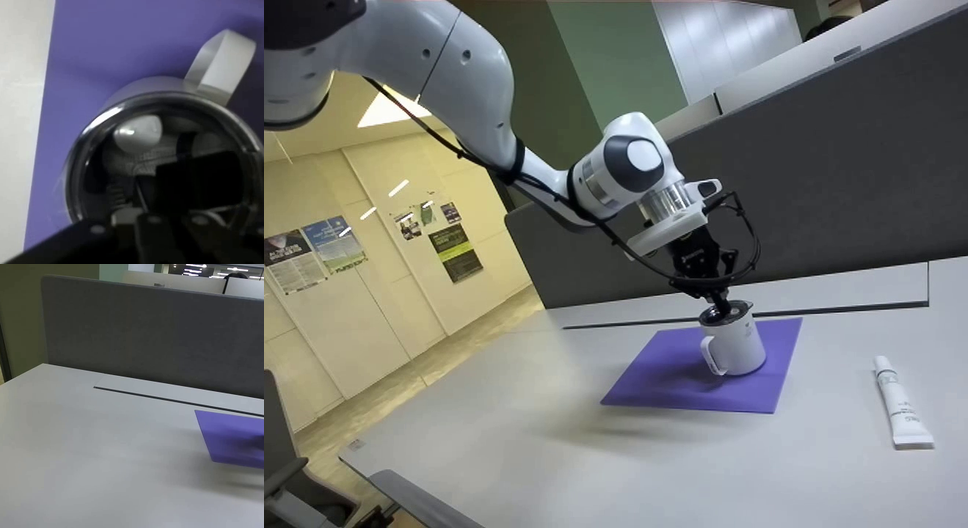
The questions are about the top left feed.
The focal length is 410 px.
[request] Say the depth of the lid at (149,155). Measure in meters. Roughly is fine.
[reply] roughly 0.18 meters
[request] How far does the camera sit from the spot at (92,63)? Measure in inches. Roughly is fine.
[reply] roughly 10 inches
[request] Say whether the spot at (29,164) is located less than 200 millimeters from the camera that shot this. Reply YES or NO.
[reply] NO
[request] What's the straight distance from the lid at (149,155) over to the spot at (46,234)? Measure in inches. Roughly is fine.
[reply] roughly 6 inches
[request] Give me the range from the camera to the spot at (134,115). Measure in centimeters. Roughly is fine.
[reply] roughly 17 centimeters
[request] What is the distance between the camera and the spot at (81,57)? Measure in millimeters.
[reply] roughly 260 millimeters
